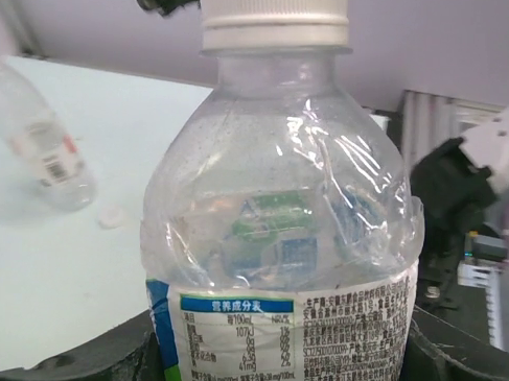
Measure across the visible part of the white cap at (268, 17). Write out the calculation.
True size ≈ 3.0 cm
Edges: (203, 17), (346, 17)
Size in pixels = 346 - 203 = 143 px
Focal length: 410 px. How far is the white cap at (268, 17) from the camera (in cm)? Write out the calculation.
Depth = focal length * true size / size in pixels = 410 * 3.0 / 143 = 8.6 cm
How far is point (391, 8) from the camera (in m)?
0.620
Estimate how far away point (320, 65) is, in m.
0.091
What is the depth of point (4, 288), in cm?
48.4
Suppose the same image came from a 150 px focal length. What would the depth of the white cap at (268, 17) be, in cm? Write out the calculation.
Depth = focal length * true size / size in pixels = 150 * 3.0 / 143 = 3.1 cm
